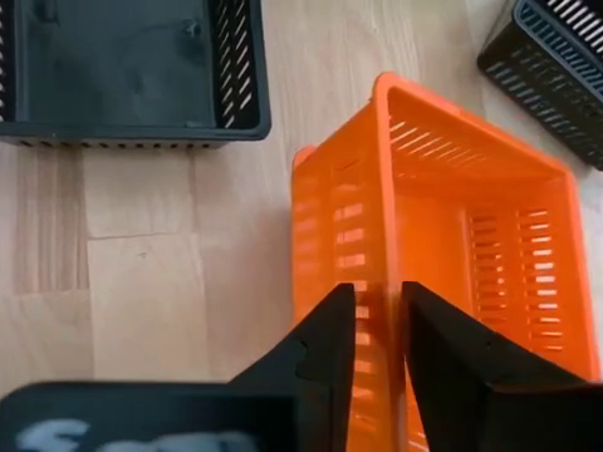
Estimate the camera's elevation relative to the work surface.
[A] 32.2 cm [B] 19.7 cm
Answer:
B
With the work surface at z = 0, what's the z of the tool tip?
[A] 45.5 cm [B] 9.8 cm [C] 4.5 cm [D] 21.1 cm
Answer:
B
